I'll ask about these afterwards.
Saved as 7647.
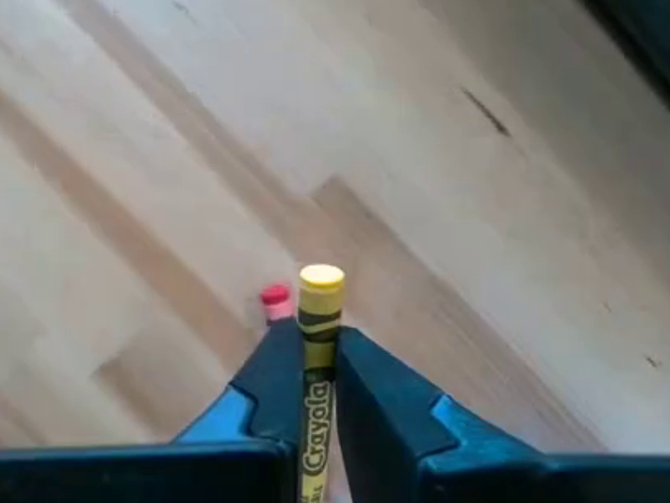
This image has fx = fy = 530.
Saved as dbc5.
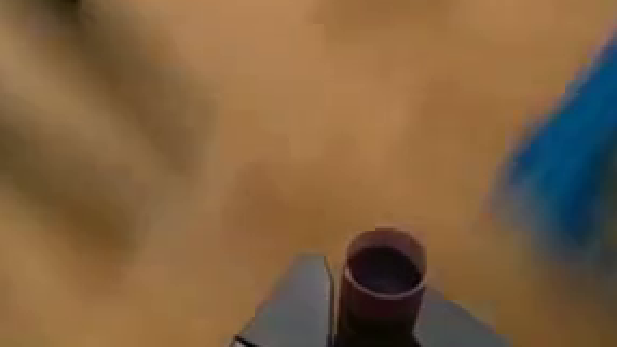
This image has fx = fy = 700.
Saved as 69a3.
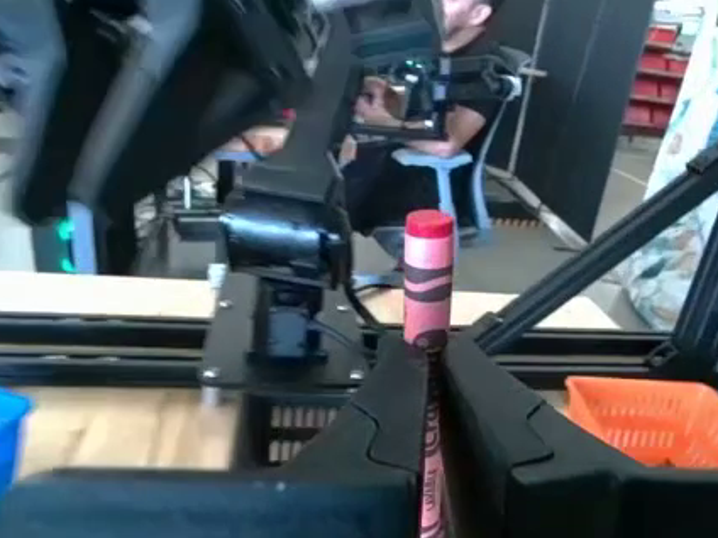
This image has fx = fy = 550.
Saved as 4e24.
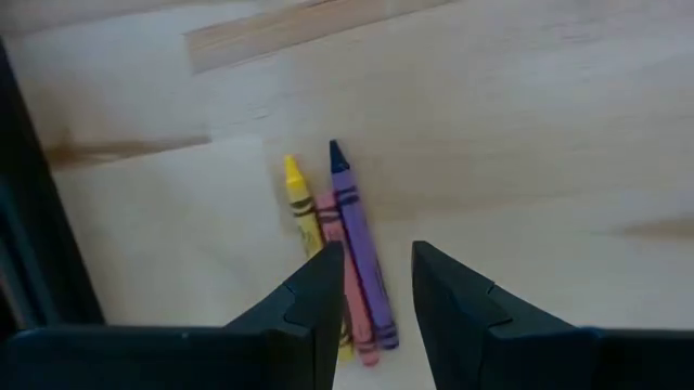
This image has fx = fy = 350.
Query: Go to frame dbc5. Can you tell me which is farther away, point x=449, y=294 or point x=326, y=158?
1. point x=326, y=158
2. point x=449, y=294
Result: 1. point x=326, y=158
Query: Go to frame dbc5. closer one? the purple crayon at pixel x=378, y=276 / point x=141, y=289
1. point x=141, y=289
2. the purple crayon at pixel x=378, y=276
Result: 2. the purple crayon at pixel x=378, y=276
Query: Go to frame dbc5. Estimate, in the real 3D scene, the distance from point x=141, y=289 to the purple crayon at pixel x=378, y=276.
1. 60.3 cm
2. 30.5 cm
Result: 2. 30.5 cm
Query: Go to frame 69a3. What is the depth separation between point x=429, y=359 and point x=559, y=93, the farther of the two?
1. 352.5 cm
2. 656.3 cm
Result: 1. 352.5 cm
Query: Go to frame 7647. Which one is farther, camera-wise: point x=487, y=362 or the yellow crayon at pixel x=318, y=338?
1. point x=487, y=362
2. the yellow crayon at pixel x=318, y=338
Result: 1. point x=487, y=362
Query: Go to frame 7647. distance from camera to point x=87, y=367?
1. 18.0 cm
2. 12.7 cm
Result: 1. 18.0 cm
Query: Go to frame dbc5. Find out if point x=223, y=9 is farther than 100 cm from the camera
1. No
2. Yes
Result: 1. No
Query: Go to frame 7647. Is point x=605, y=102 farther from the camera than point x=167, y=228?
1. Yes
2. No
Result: 2. No
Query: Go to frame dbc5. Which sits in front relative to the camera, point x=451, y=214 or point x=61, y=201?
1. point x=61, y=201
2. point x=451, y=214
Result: 2. point x=451, y=214
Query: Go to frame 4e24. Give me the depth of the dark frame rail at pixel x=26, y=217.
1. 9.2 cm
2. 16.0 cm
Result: 2. 16.0 cm
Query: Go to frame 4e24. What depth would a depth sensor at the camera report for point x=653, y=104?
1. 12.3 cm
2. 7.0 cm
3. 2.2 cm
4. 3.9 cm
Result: 1. 12.3 cm
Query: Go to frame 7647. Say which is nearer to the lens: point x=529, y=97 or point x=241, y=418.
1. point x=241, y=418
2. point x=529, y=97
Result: 1. point x=241, y=418
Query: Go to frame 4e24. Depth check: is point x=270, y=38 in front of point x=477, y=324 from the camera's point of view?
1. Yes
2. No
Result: 2. No
